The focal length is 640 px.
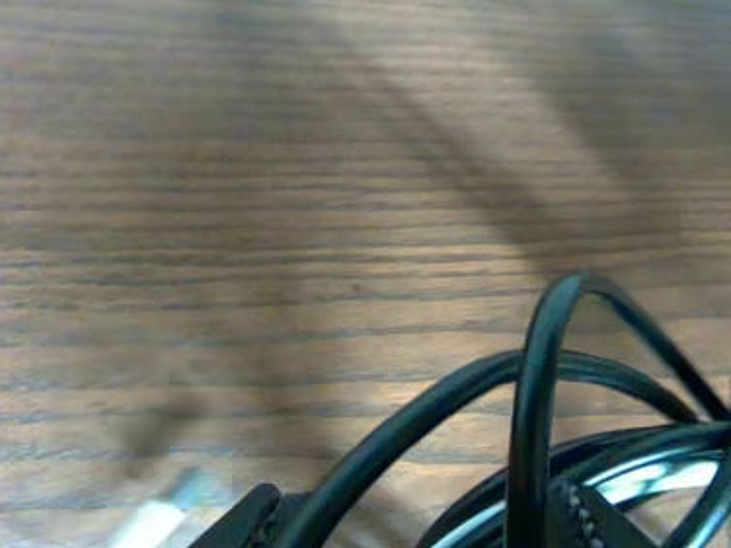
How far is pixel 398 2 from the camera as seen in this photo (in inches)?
9.86

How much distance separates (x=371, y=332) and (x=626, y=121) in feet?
0.487

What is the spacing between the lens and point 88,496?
0.193 meters

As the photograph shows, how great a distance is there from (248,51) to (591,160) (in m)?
0.142

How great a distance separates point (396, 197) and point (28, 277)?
122 millimetres

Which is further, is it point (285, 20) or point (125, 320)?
point (285, 20)

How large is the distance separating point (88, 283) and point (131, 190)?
33 millimetres

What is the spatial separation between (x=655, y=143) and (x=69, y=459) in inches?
10.05

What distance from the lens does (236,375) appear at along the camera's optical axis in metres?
0.210

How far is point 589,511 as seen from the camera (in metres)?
0.080

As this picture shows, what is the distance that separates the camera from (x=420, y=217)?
0.236 m

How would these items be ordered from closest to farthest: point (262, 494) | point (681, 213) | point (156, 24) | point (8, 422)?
point (262, 494)
point (8, 422)
point (156, 24)
point (681, 213)

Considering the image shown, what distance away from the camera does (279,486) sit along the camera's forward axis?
0.677 feet

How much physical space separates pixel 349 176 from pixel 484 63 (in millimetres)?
77

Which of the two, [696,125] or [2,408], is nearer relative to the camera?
[2,408]

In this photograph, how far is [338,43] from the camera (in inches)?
9.47

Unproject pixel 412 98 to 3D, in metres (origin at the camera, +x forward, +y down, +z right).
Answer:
(0.244, -0.067, 0.018)

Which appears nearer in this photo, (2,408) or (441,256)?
(2,408)

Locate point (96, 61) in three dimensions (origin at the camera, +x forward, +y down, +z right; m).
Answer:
(0.217, -0.069, -0.087)

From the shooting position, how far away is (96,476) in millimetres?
194

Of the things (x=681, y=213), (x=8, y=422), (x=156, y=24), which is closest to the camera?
(x=8, y=422)

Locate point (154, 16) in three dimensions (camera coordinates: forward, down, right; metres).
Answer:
(0.225, -0.087, -0.071)

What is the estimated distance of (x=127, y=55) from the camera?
0.220 metres
